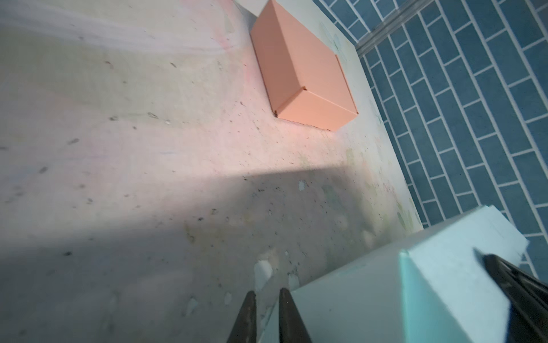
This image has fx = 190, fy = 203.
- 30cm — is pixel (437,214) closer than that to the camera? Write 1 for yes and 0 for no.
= 0
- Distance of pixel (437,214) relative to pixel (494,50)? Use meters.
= 0.425
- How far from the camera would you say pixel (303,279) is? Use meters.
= 0.174
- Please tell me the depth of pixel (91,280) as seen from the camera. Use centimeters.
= 8.6
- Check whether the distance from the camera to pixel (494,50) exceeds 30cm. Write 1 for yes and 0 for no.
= 1
